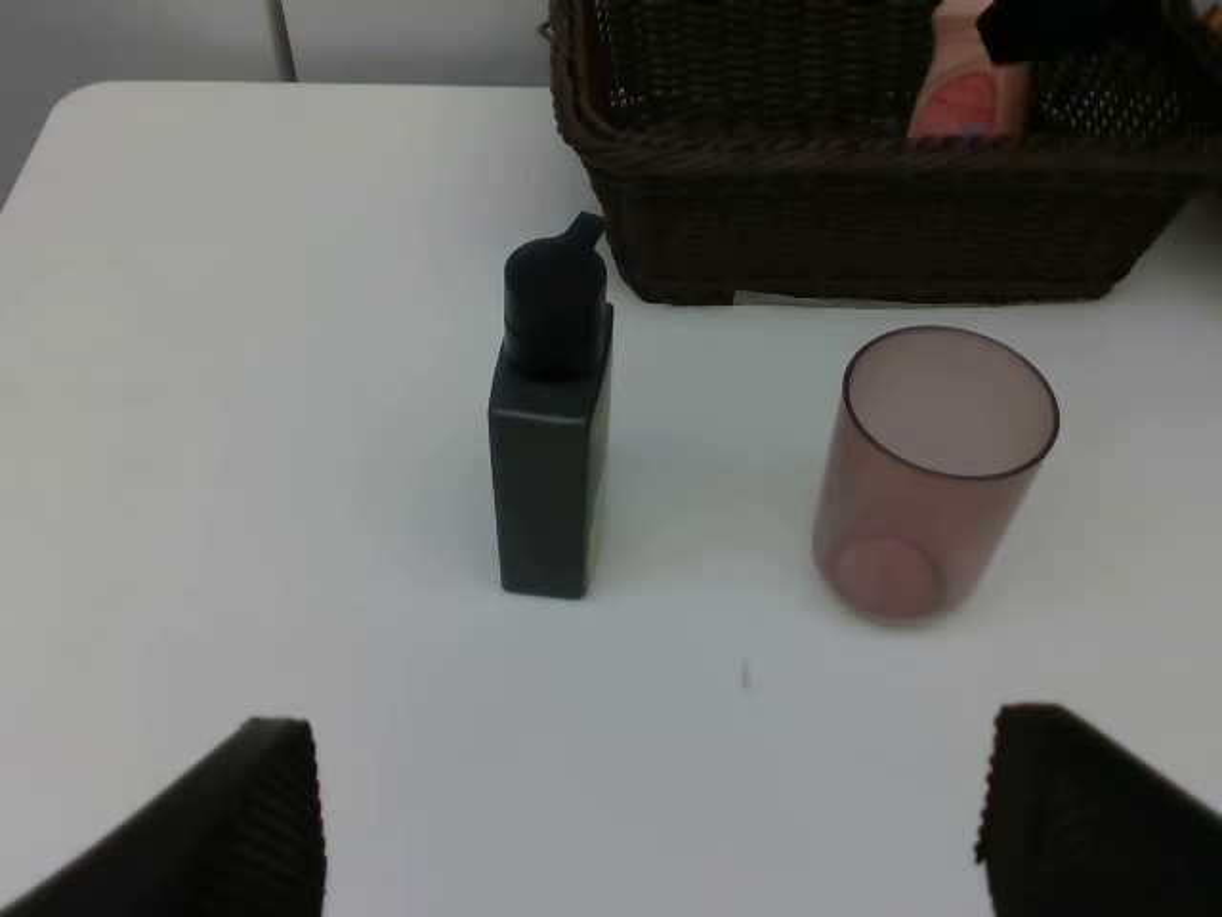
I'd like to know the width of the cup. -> 6.4 cm
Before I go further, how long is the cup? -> 10.6 cm
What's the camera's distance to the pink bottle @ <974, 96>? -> 51.8 cm
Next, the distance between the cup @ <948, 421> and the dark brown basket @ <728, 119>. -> 29.3 cm
